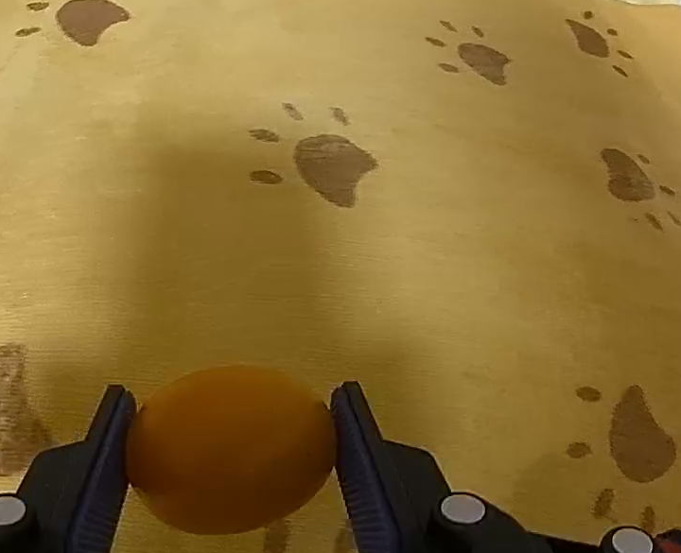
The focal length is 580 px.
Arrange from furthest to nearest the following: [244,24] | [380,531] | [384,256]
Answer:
[244,24] > [384,256] > [380,531]

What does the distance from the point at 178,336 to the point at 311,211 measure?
0.080 meters

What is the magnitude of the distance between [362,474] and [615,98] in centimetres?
37.7

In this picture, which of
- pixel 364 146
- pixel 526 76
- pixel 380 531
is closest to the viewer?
pixel 380 531

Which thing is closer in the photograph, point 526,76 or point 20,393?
point 20,393

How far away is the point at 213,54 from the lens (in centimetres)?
27.8

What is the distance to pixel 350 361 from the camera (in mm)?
207

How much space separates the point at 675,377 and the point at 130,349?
0.245 metres

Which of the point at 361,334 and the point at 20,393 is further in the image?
the point at 361,334

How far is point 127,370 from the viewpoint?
0.577ft

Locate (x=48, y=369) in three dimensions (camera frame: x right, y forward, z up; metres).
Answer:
(-0.091, 0.165, -0.030)

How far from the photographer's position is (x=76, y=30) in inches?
10.24

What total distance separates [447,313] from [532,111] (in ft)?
0.561

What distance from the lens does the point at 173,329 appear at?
0.623 ft

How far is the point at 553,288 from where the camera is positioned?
25.8 cm

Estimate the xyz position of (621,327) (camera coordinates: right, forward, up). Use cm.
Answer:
(13.6, 25.6, -2.5)

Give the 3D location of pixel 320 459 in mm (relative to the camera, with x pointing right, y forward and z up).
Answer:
(-3, 113, -37)

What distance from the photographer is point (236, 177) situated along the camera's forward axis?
0.236 metres

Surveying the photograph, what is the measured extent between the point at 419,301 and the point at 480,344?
0.030 meters

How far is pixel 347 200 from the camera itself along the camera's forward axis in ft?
0.813

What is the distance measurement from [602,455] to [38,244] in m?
0.235

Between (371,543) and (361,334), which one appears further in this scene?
(361,334)

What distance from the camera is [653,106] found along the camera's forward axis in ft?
1.272
